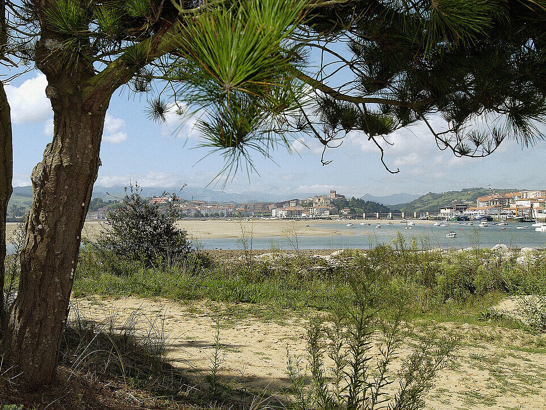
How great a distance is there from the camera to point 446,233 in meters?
19.7

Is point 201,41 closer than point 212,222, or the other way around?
point 201,41

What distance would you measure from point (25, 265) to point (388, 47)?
2454 millimetres

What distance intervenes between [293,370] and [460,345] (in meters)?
1.86

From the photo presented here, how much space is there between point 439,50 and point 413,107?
20.4 inches

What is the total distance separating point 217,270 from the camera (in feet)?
23.4

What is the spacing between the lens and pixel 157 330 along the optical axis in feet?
12.1

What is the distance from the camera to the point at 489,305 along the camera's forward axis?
543 cm

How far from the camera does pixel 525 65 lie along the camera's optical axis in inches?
99.1

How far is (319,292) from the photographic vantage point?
19.2 feet

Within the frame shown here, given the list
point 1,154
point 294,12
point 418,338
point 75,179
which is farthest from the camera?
point 418,338

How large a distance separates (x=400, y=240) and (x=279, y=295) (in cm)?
245

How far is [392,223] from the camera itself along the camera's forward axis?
150 feet

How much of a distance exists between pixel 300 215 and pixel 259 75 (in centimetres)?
3388

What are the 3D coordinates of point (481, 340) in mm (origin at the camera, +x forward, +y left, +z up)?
(4349, -2183, -1418)

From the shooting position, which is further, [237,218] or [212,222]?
[212,222]

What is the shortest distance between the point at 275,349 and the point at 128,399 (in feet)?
5.33

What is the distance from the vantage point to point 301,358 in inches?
134

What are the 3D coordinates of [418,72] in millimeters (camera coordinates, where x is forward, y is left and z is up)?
(2818, -990, 905)

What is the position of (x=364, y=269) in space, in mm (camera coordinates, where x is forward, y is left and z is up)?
(2046, -455, -322)

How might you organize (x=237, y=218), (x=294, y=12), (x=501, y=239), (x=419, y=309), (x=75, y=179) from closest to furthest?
(x=294, y=12) → (x=75, y=179) → (x=419, y=309) → (x=237, y=218) → (x=501, y=239)

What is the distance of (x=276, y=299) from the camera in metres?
5.63

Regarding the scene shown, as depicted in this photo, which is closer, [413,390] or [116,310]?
[413,390]
